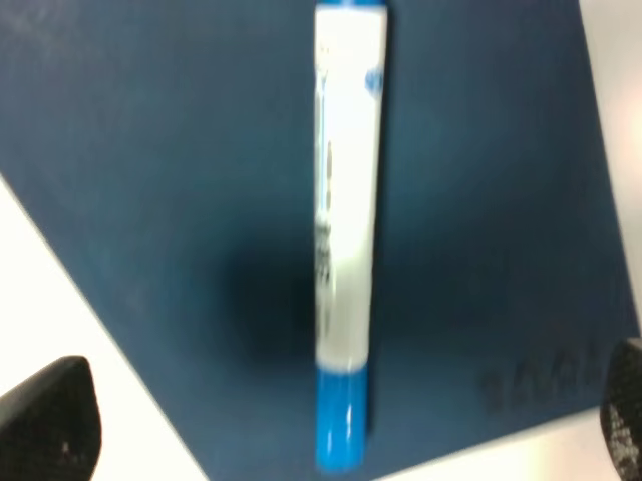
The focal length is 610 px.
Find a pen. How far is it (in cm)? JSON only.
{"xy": [348, 27], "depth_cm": 14.6}
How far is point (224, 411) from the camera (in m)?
0.20
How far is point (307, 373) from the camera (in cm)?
19.7
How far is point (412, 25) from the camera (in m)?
0.15
